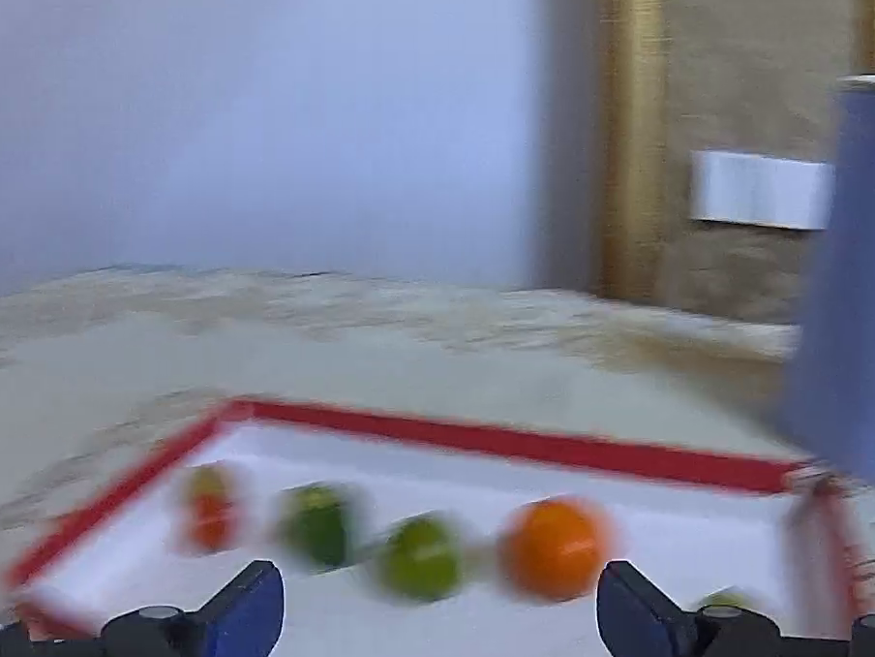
What's the green tomato at [419, 562]'s width (mm)? No need to be exact. Say it as you would aloud.
Answer:
Thirty-two millimetres
Depth reading at the green tomato at [419, 562] (mm)? No need to be exact. Say it as you would aloud.
Answer:
Two hundred seventy-seven millimetres
